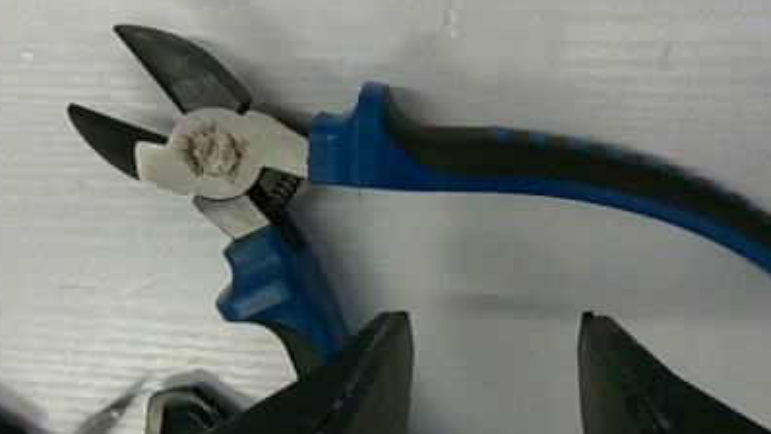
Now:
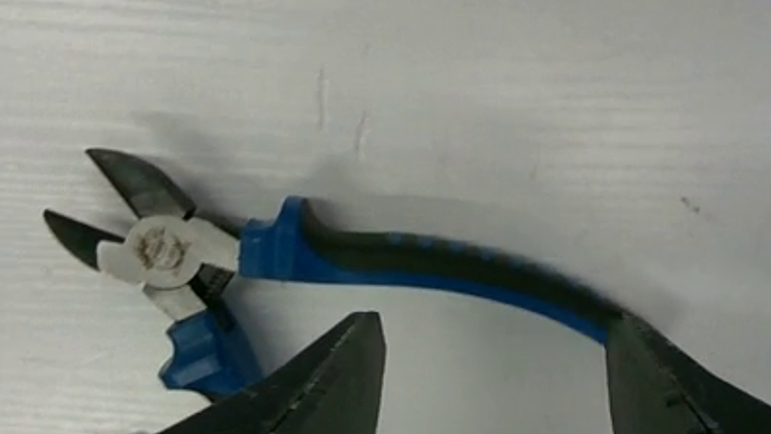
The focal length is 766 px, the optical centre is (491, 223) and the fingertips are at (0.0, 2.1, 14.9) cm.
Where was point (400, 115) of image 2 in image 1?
out of view
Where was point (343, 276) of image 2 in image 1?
[436, 181]
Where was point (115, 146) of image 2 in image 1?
[149, 23]
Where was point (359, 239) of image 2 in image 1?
[454, 135]
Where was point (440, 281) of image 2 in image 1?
[555, 187]
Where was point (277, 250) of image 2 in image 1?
[357, 149]
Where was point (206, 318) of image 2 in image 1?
[270, 236]
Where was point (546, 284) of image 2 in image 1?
[686, 190]
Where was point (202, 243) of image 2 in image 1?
[262, 142]
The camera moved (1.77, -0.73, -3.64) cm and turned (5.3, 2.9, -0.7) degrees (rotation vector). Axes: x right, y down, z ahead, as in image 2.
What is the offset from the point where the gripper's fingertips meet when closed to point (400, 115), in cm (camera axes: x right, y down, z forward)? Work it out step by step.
Match in image 1: out of view, so can't triangulate
Depth ~ 19.4 cm
Right of the camera = (x - centre x) * depth / focal length = (400 - 491) * 19.4 / 766 = -2.3 cm
Down from the camera = (y - centre y) * depth / focal length = (115 - 223) * 19.4 / 766 = -2.7 cm
Offset = (right, down, depth) - fingertips = (-2.3, -2.7, 19.4) - (0.0, 2.1, 14.9) = (-2.3, -4.8, 4.5) cm
Between the fingers? no
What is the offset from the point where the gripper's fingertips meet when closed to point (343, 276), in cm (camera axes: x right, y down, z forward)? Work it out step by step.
Match in image 1: (436, 181)
Lens distortion: small
Corrected for the turn = (436, 181) rotated by (-5.3, -2.9, 0.7) degrees = (397, 251)
Parallax in x = 397 - 343 = 54 px
Pixels from centre = 397 - 491 = -94 px
Depth = (focal length * move right - pixels from centre * move ahead) / parallax = (766 * 1.77 - (-94) * (-3.64)) / 54 = (1355.82 - 342.16) / 54 = 1013.66 / 54 = 18.8 cm
Right of the camera = (x - centre x) * depth / focal length = (343 - 491) * 18.8 / 766 = -3.6 cm
Down from the camera = (y - centre y) * depth / focal length = (276 - 223) * 18.8 / 766 = 1.3 cm
Offset = (right, down, depth) - fingertips = (-3.6, 1.3, 18.8) - (0.0, 2.1, 14.9) = (-3.6, -0.8, 3.9) cm
Between the fingers? no
